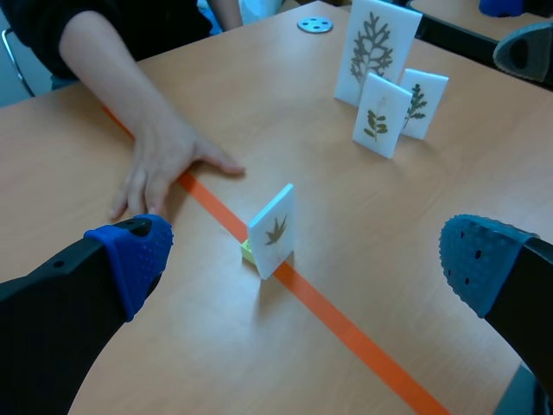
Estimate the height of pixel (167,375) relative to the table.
It's 0.0 inches up.
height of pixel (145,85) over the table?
Its height is 2.7 inches.
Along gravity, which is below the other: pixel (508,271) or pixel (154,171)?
Pixel (154,171) is lower.
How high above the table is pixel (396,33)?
It's 4.7 inches up.
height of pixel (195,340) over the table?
Its height is 0.0 inches.
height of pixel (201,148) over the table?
It's 1.2 inches up.
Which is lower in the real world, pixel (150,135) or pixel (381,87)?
Pixel (150,135) is lower.
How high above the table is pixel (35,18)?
It's 4.5 inches up.
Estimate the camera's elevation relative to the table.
The camera is at 12.0 inches.
